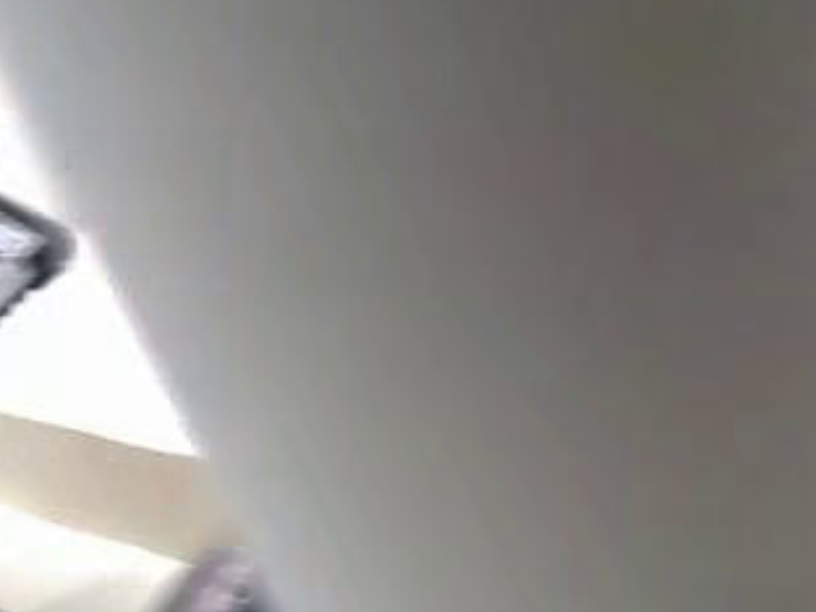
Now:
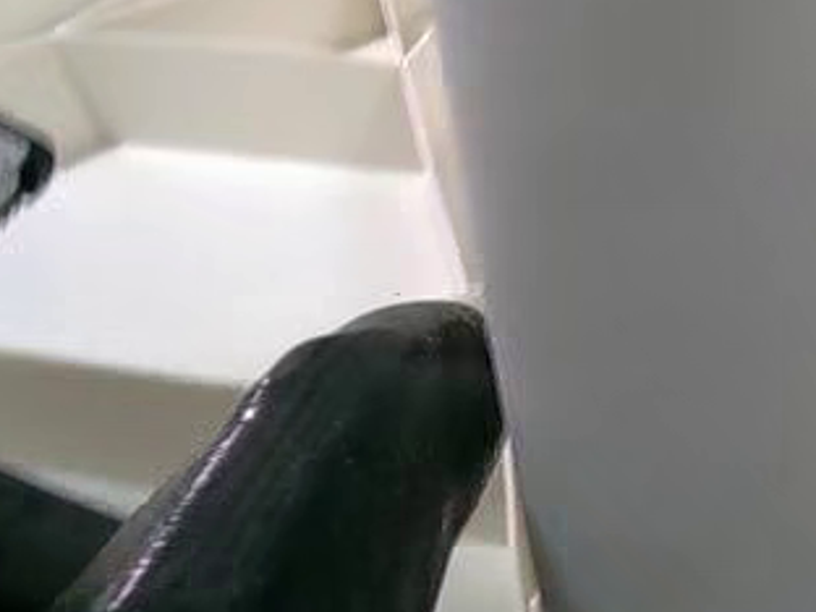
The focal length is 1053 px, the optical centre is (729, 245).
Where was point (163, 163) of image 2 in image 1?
hidden
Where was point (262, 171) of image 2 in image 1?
hidden
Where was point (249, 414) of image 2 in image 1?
on the gripper
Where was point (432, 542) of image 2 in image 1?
on the gripper
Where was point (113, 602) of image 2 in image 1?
on the gripper
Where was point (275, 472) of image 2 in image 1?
on the gripper
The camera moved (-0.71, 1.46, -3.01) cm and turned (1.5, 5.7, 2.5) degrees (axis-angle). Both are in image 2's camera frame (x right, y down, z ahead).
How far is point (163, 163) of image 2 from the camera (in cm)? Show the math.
In image 1: hidden, so can't triangulate
Estimated depth ~ 31.5 cm
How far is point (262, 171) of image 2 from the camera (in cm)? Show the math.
In image 1: hidden, so can't triangulate
Estimated depth ~ 31.6 cm
